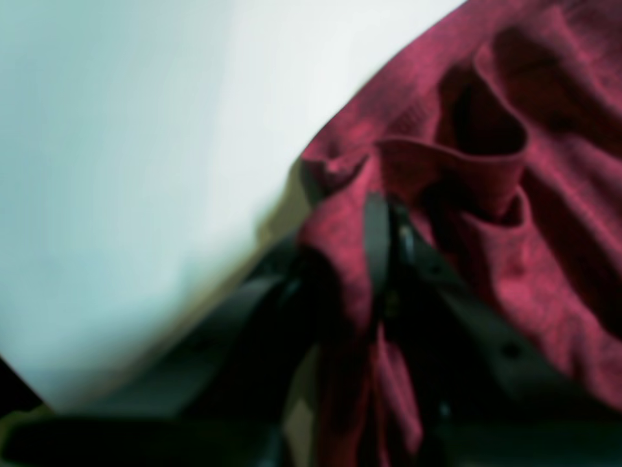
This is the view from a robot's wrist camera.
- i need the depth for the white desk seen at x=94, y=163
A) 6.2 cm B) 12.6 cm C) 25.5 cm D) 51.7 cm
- B) 12.6 cm
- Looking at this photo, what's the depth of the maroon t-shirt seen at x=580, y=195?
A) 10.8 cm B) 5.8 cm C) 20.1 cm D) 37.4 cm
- A) 10.8 cm
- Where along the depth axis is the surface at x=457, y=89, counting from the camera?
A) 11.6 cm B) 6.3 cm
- A) 11.6 cm
